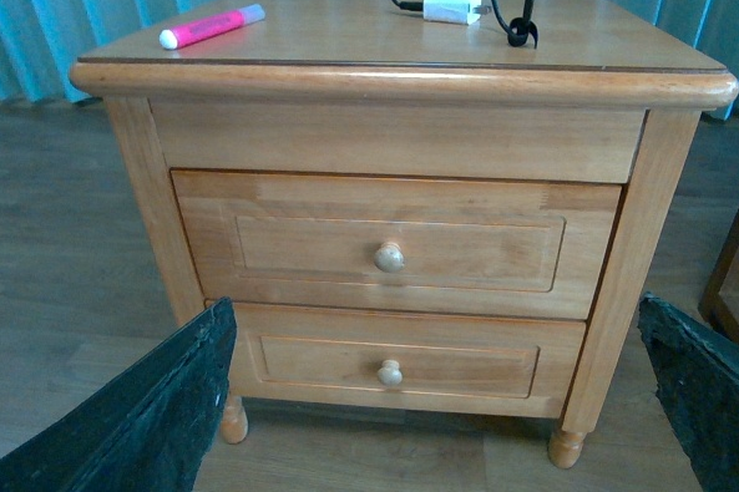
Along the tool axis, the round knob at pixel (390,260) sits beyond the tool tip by 10.1in.
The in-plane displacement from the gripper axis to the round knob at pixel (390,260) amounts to 0.3in to the left and 7.2in down.
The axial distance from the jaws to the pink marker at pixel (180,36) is 11.6in.
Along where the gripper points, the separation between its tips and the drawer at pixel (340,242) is 10.7in.
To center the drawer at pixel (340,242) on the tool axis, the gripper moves 2.0in to the left and 6.8in down.
